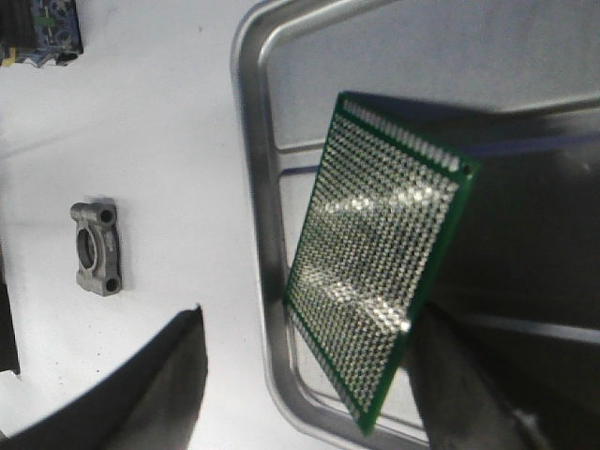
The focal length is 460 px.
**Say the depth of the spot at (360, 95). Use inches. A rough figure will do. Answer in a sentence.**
The depth is 5in.

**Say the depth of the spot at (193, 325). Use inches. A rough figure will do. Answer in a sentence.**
The depth is 4in.

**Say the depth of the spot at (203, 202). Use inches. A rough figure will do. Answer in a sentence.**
The depth is 8in.

